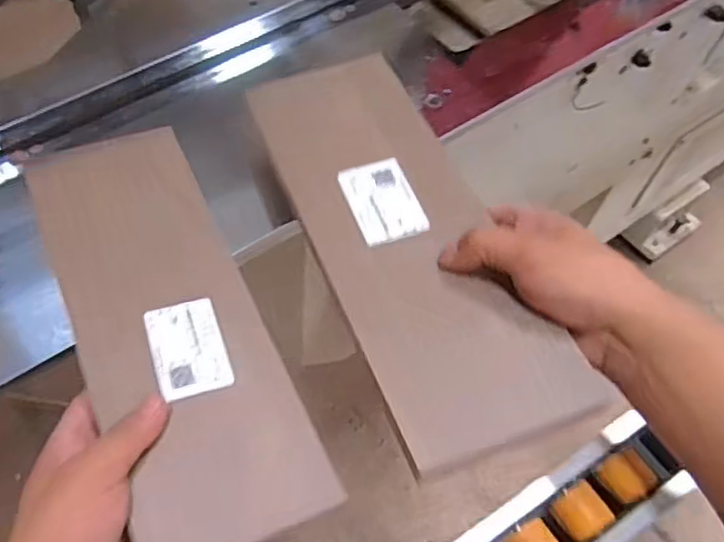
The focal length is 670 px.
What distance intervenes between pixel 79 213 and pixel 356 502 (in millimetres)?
973

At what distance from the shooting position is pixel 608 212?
4.462 feet

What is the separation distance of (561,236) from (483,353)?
7.7 centimetres

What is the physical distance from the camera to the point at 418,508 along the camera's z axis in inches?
50.07

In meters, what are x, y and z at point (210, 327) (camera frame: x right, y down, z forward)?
(-0.091, 0.034, 0.392)

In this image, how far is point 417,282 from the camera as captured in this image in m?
0.381

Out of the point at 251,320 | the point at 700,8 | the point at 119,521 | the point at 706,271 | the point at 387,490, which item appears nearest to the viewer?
the point at 119,521

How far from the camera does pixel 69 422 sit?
13.88 inches

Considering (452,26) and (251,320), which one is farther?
(452,26)

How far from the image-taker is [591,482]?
1.332 feet

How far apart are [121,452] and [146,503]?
2.9 centimetres

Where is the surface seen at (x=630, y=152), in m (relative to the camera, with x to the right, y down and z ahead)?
(0.420, -0.187, 1.093)

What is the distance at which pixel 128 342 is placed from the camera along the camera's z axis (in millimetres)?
379

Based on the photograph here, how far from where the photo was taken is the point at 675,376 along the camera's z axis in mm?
344

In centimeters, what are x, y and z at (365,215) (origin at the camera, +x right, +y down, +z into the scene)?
(0.1, -3.4, 41.1)

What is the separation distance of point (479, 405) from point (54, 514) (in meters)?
0.213

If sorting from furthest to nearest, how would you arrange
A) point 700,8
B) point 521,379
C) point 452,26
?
point 700,8, point 452,26, point 521,379

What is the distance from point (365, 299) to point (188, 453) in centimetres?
12.7

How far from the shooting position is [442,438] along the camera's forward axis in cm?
33.5

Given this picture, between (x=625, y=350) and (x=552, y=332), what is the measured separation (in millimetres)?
36

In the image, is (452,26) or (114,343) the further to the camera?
(452,26)

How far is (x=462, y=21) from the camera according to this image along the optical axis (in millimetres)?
611

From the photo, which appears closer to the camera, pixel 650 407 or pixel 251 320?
pixel 650 407
